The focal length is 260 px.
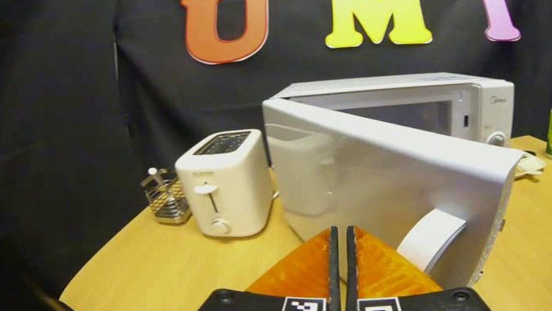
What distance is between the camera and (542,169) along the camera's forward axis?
37.4 cm

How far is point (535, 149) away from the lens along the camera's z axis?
466 mm

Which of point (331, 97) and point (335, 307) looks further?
point (331, 97)

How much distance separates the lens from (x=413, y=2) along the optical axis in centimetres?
62.5

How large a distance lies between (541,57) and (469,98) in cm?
67.9

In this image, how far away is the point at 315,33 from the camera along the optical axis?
71.4 cm

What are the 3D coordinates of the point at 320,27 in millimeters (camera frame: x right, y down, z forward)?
(120, -452, 706)

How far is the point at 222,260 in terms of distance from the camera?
1.305ft

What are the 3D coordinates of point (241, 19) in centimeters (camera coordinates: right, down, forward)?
(-13.7, -47.0, 71.2)

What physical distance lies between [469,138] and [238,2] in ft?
2.586

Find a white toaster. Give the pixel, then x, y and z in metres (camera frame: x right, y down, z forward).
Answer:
(226, 183), at (-0.080, 0.052, 0.406)

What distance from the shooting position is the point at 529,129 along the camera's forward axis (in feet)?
1.971

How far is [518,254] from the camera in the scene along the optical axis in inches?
8.89

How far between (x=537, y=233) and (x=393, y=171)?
37.1cm

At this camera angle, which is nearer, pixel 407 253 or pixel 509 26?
pixel 407 253

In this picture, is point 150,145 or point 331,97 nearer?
point 331,97

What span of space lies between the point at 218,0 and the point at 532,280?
106.4cm

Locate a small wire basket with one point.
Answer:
(165, 198)

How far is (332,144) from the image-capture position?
205 millimetres
